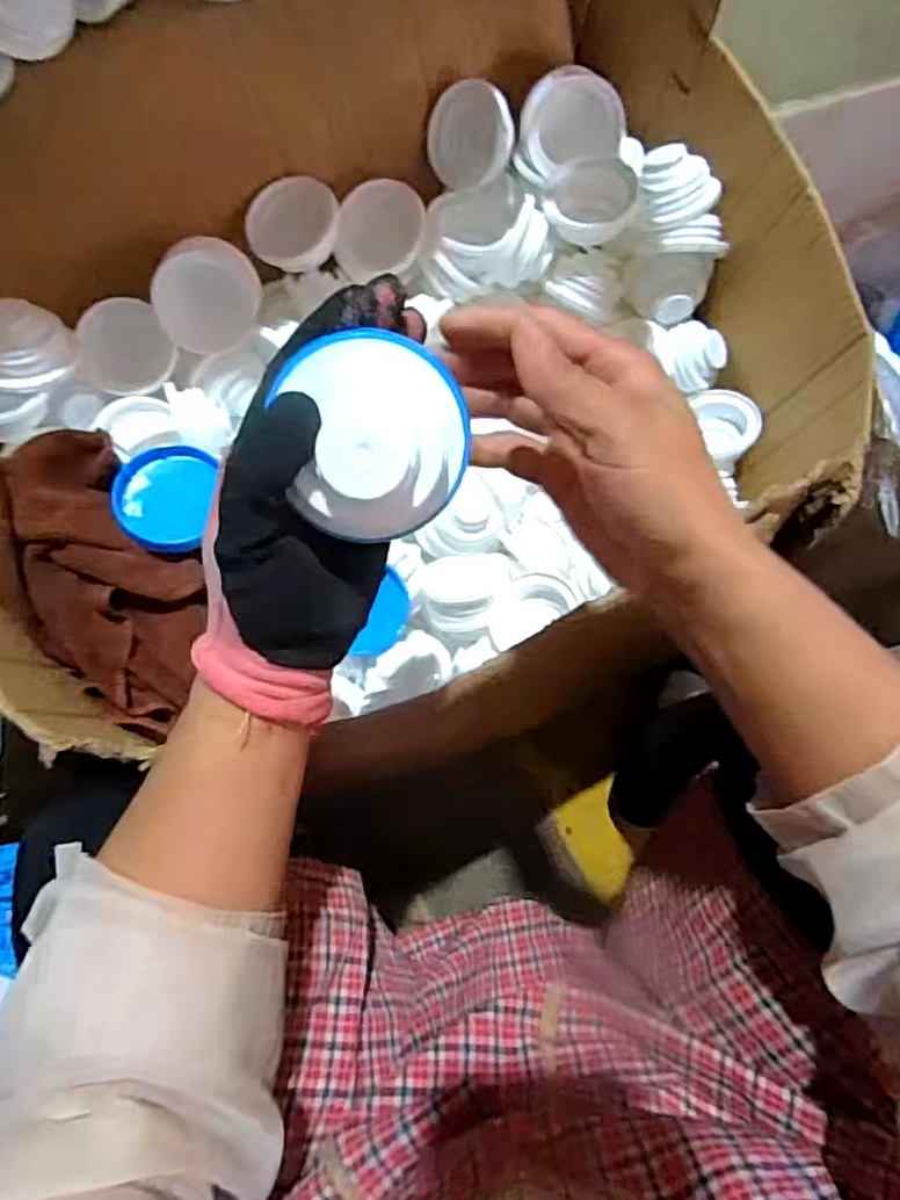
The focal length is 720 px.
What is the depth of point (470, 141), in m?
0.567
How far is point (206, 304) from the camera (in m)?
0.548
